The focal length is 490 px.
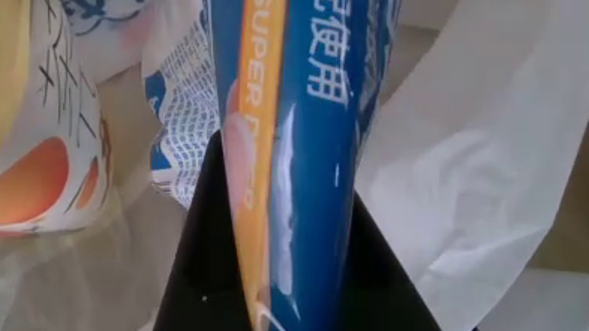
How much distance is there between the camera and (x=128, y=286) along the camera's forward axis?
17.4 centimetres

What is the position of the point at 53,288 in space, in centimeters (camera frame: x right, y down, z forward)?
(-8.9, 4.6, 16.8)

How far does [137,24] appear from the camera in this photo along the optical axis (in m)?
0.197

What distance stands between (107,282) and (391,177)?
109 millimetres

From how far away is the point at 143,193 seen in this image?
0.182 meters

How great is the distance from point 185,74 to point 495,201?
92 mm

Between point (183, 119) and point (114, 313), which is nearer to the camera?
point (183, 119)

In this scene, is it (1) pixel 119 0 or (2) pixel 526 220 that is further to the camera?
(1) pixel 119 0

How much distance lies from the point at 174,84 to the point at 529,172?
0.101 meters

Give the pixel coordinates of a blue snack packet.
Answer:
[298,78]

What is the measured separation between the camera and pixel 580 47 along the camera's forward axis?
0.465 ft

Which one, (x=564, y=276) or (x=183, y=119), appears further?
(x=564, y=276)

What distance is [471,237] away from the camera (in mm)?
146

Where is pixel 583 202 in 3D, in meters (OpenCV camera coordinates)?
(0.125, 0.017, 0.233)

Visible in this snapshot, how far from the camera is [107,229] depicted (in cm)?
17.6

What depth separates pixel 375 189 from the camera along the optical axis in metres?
0.151

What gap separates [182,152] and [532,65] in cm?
9.8

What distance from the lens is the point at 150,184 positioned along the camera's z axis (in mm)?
184
